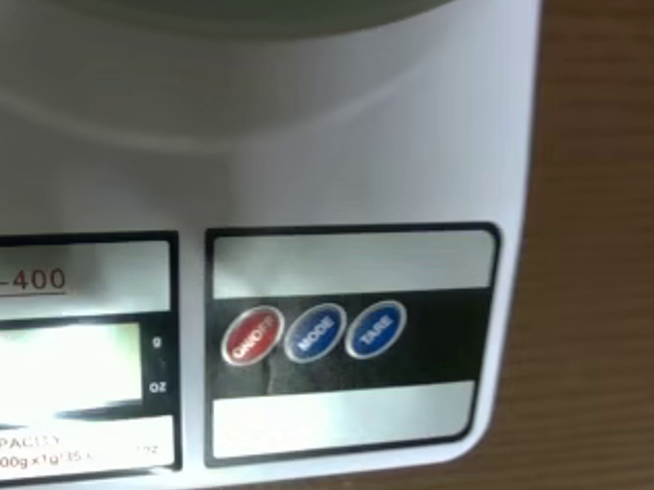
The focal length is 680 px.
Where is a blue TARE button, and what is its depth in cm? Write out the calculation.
Location: (378, 324)
Endpoints: (350, 355), (402, 303)
Span in the image = √((402 - 350)² + (355 - 303)²) = 74 px
Physical span ≈ 1.6 cm
Distance from the camera = focal length · physical span / span in the image = 680 · 1.6 / 74 = 14.7 cm
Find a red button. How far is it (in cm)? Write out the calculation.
Location: (254, 335)
Endpoints: (228, 363), (275, 308)
Span in the image = √((275 - 228)² + (363 - 308)²) = 72 px
Physical span ≈ 1.6 cm
Distance from the camera = focal length · physical span / span in the image = 680 · 1.6 / 72 = 15.1 cm
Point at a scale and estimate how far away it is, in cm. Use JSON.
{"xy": [152, 173], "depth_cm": 13.2}
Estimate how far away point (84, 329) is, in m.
0.140
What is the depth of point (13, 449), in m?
0.145
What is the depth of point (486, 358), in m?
0.162
